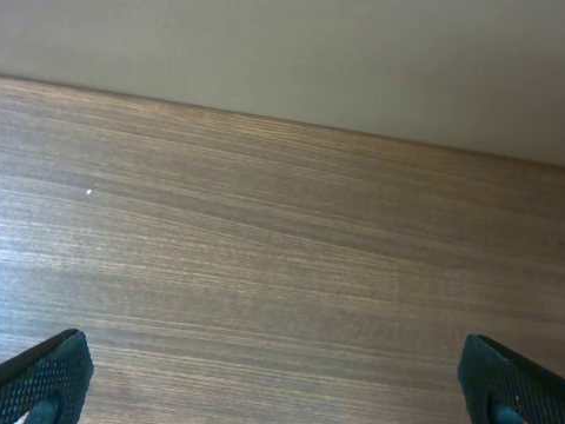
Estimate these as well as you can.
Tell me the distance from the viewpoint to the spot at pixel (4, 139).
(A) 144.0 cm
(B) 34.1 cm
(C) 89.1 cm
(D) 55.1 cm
B
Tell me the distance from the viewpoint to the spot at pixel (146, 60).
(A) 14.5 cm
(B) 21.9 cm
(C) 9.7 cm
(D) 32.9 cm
D
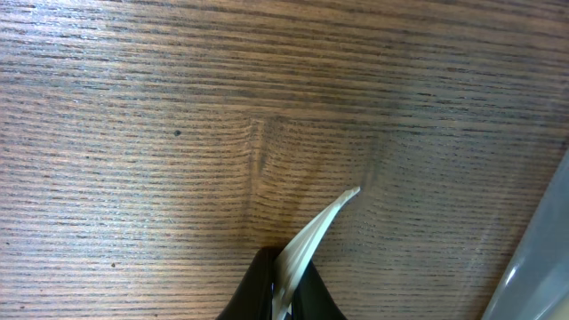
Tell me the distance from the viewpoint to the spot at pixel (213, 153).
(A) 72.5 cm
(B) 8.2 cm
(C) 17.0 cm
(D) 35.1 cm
B
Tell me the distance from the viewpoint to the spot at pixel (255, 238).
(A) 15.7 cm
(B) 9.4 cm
B
